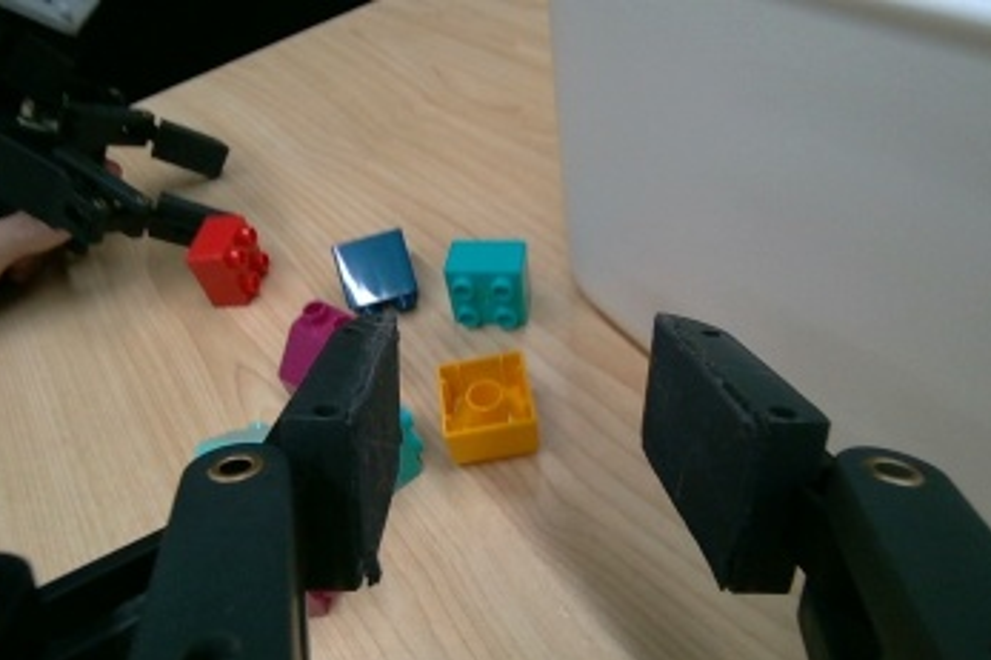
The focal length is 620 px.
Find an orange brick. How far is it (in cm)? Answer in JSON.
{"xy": [486, 410], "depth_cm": 21.4}
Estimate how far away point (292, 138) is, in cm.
40.7
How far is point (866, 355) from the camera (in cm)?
14.2
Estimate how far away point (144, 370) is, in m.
0.283
